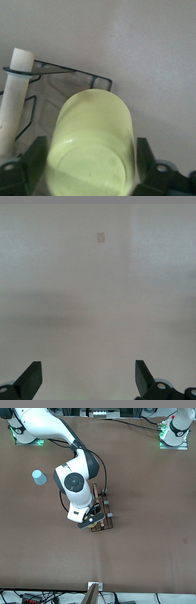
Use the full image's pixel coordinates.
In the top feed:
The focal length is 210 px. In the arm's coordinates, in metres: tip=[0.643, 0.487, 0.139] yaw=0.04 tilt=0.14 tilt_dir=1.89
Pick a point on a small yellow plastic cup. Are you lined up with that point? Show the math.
Small yellow plastic cup: at (92, 147)
Going straight down, the gripper lands at: (93, 146)
Offset right in the image ≈ 0.004 m
Offset up in the image ≈ 0.014 m
Image right, in the arm's axes = (cos(yaw), sin(yaw)) = (cos(0.04), sin(0.04)) = (0.999, 0.040)
Image up, in the arm's axes = (-sin(yaw), cos(yaw)) = (-0.040, 0.999)
Move = offset right * image right + offset up * image up = 0.004 * (0.999, 0.040) + 0.014 * (-0.040, 0.999) = (0.003, 0.014) m
Target = tip + move = (0.643, 0.487) + (0.003, 0.014) = (0.646, 0.501) m
Length of the move = sqrt(0.003^2 + 0.014^2) = 0.014 m
Lined up (within 0.02 m)? 0.014 < 0.02, so yes
